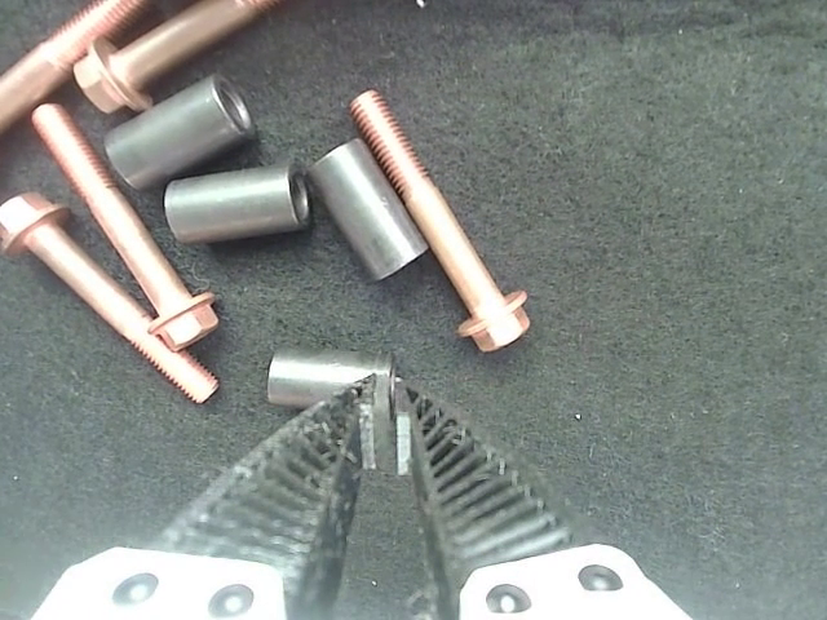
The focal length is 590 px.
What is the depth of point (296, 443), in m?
0.106
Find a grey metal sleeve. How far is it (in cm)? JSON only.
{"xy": [202, 122], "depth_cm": 15.2}
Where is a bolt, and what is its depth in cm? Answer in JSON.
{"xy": [498, 322], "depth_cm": 15.5}
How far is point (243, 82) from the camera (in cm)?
16.4
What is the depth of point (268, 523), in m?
0.088
